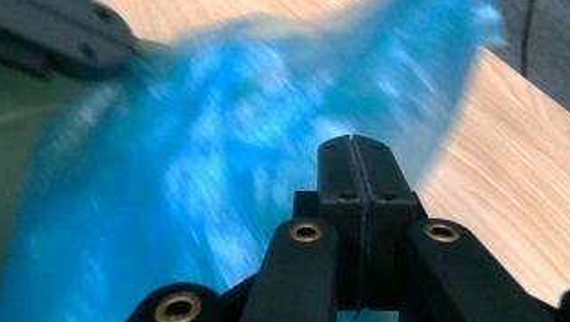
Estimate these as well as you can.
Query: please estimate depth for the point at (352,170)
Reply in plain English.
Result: The camera sees the point at (352,170) at a depth of 9.1 cm.
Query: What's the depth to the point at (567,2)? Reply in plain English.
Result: The camera depth at the point at (567,2) is 128.0 cm.
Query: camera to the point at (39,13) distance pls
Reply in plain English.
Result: The image puts the point at (39,13) at a depth of 9.9 cm.
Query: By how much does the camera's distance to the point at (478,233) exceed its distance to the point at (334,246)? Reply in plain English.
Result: Relative to the point at (334,246), the point at (478,233) is further back by 24.3 cm.
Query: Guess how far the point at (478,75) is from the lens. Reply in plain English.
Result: Seen from the camera, the point at (478,75) lies at a depth of 38.3 cm.
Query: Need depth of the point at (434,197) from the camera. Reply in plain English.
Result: Seen from the camera, the point at (434,197) lies at a depth of 32.6 cm.
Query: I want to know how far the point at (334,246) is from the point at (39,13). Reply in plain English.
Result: As the crow flies, the point at (334,246) to the point at (39,13) is 9.1 cm.
